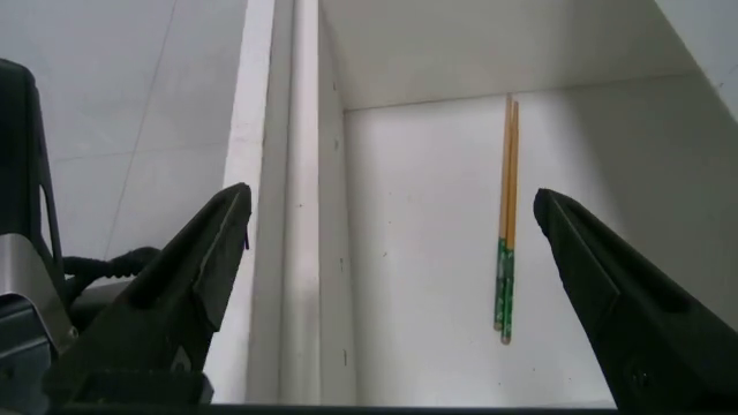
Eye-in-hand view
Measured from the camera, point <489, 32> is 317 millimeters away.
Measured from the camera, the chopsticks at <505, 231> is 325 millimeters away.
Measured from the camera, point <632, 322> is 80 millimeters away.
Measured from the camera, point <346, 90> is 368 millimeters away.
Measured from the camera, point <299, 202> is 190 millimeters away.
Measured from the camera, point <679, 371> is 68 millimeters away.
